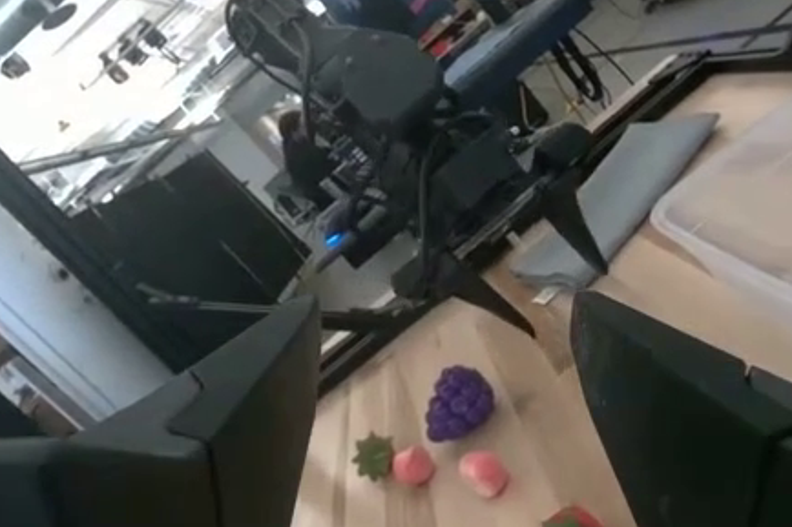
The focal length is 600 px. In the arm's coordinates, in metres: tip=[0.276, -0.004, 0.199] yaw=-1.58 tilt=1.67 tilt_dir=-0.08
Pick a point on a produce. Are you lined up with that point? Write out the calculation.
Produce: at (458, 411)
Going straight down, the gripper lands: below the image
Offset right in the image: about -0.099 m
Offset up in the image: about 0.316 m
Image right, in the arm's axes = (cos(yaw), sin(yaw)) = (cos(-1.58), sin(-1.58)) = (-0.009, -1.000)
Image up, in the arm's axes = (-sin(yaw), cos(yaw)) = (1.000, -0.009)
Move = offset right * image right + offset up * image up = -0.099 * (-0.009, -1.000) + 0.316 * (1.000, -0.009) = (0.317, 0.096) m
Goal = tip + move = (0.276, -0.004) + (0.317, 0.096) = (0.593, 0.092) m
Length of the move = sqrt(0.317^2 + 0.096^2) = 0.331 m
Lined up (within 0.02 m)? 0.331 >= 0.02, so no
